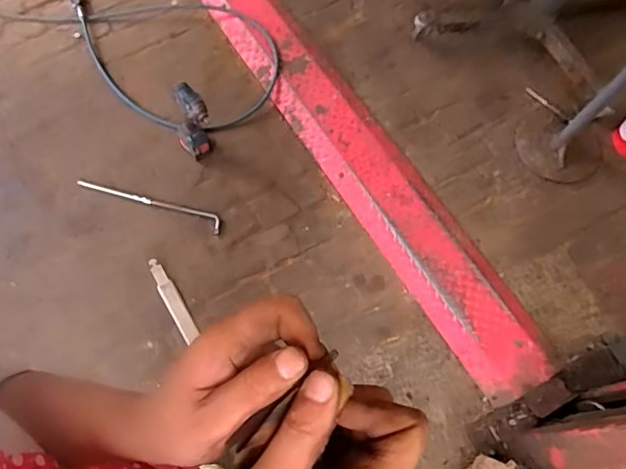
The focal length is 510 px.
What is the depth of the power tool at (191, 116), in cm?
162.2
